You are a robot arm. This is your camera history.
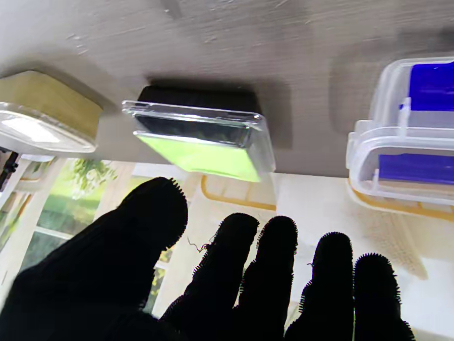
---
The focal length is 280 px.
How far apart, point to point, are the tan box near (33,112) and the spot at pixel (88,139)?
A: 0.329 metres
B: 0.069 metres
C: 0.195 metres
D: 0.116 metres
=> B
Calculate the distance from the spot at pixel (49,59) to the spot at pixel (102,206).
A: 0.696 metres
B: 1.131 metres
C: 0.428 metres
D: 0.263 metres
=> C
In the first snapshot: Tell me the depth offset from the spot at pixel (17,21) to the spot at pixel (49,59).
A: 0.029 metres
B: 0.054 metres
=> B
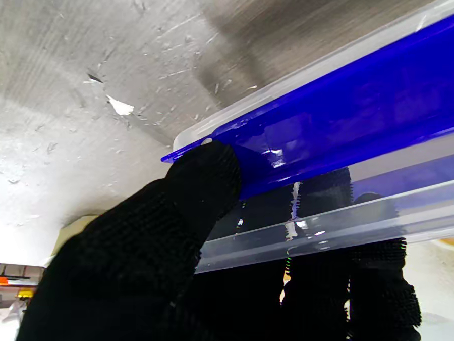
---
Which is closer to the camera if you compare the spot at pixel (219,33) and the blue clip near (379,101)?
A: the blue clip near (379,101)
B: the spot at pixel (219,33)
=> A
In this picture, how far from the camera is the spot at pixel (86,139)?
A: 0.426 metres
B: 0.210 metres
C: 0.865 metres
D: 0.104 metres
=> B
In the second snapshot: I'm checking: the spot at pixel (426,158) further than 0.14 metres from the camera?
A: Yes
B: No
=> B
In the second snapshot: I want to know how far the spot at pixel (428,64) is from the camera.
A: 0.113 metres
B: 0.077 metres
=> B
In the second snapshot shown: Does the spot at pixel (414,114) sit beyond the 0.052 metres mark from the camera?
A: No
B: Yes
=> B
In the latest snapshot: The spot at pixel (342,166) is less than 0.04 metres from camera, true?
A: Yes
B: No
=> B
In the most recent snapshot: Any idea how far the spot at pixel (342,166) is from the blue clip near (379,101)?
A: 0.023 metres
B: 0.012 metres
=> A
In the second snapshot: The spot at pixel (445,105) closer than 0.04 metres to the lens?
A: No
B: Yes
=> A
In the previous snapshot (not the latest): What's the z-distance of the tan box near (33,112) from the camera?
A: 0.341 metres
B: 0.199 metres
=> A
